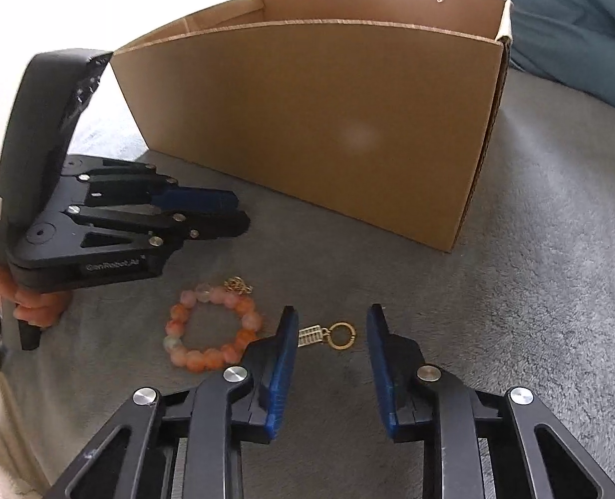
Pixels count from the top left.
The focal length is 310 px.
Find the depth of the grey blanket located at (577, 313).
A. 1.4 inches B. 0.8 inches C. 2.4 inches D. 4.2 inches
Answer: D
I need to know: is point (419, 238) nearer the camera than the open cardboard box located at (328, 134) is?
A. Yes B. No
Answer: B
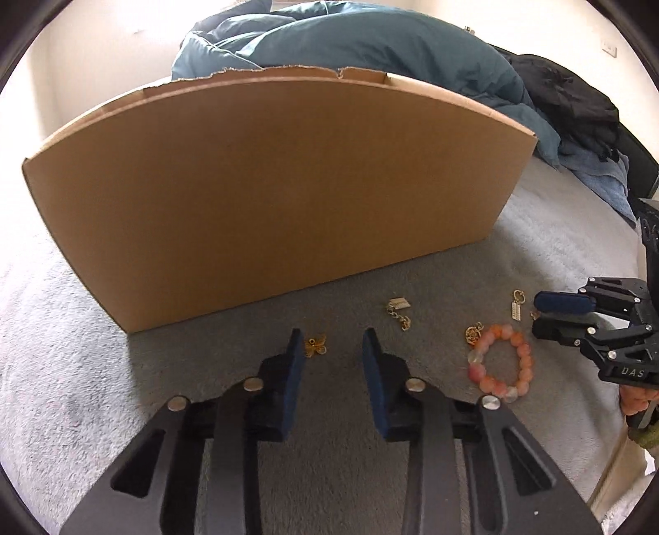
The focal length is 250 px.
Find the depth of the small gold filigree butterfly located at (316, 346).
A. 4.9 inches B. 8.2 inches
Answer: A
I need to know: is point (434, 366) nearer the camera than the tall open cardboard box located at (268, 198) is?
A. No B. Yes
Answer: A
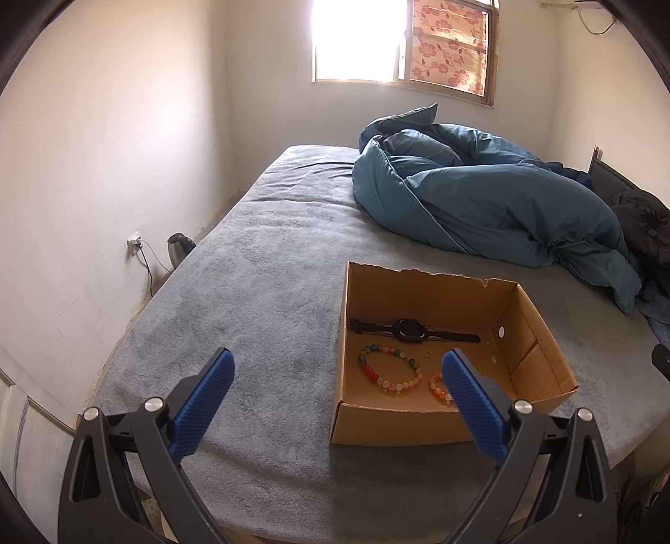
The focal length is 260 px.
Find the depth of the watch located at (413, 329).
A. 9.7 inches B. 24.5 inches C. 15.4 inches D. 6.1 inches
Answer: C
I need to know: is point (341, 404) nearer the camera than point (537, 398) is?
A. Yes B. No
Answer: A
